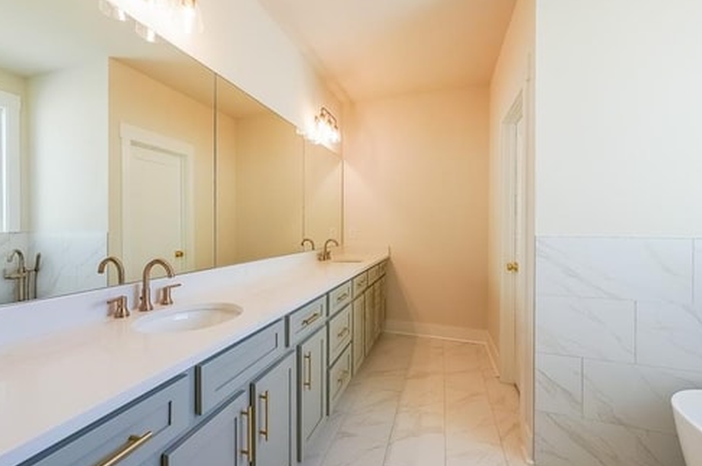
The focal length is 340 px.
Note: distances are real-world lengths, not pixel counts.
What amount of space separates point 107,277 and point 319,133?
2.24 metres

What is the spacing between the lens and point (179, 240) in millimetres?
1511

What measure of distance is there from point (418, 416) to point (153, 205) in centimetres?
192

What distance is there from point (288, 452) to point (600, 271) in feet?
5.25

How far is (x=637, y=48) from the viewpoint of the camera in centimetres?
166

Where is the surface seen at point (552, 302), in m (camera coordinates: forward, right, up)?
(1.75, 0.94, -0.33)

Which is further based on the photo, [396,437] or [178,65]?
[396,437]

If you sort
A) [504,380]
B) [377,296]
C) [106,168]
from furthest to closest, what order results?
[377,296], [504,380], [106,168]

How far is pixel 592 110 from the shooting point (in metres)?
1.70

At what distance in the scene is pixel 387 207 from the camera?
12.1 feet

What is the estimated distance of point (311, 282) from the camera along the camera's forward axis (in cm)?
197

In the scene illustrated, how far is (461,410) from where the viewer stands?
2246 millimetres

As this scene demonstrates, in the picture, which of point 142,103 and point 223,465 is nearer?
point 223,465

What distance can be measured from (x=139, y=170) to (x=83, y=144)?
0.25 m

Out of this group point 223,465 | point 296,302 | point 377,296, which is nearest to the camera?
point 223,465

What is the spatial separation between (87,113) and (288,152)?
152 cm

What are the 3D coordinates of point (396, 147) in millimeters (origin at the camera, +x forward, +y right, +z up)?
(3686, 444, 892)

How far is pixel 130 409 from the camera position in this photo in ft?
2.22

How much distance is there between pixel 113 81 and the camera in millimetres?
1197

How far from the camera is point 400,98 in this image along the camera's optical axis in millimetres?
3675

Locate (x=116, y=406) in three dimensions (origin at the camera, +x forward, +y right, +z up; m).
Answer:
(0.63, -0.47, -0.35)

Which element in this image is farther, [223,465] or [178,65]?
[178,65]

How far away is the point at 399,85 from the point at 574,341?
8.67ft
